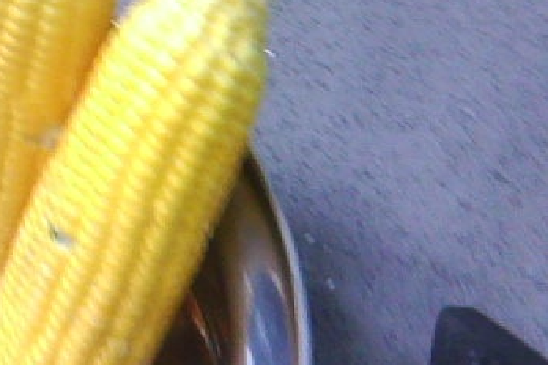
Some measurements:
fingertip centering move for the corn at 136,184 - left: 0.5 inches, up: 0.1 inches
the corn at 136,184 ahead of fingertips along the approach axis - 2.6 inches
